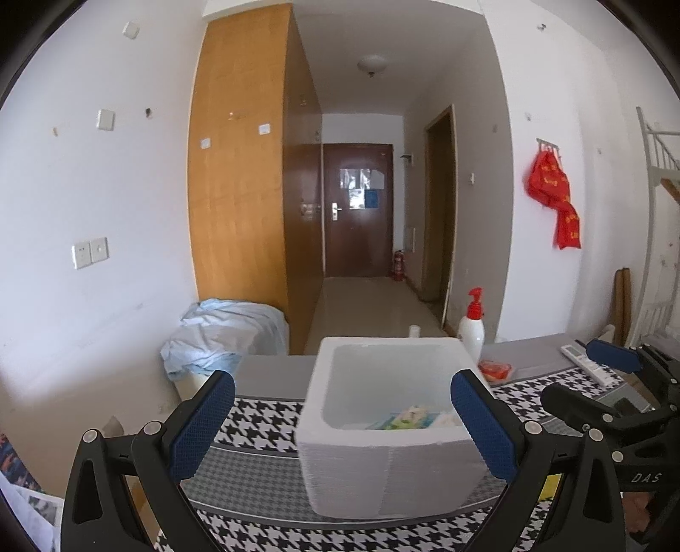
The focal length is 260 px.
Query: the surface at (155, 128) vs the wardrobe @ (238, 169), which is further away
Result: It's the wardrobe @ (238, 169).
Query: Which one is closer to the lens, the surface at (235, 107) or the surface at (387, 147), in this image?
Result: Closer: the surface at (235, 107)
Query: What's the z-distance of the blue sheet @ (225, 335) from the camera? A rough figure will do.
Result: Roughly 46in.
